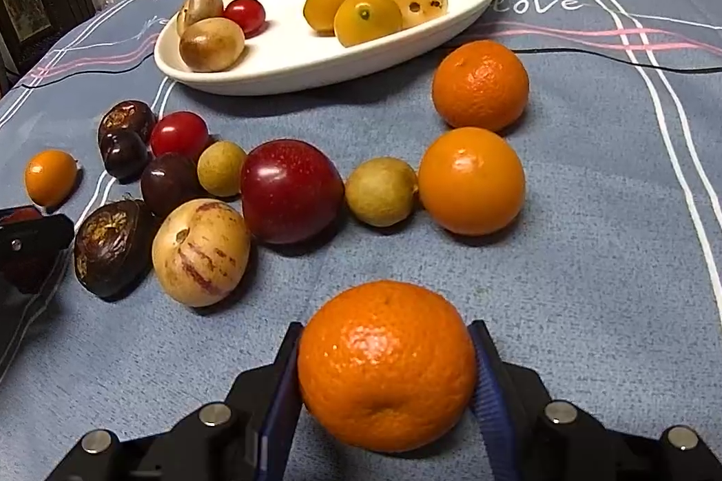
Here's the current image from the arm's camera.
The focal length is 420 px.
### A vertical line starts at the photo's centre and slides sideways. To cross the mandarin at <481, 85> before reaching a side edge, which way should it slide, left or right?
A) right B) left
A) right

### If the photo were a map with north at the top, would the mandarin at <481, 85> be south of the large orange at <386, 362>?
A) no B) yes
A) no

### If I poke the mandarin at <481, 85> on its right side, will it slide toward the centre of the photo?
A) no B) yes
B) yes

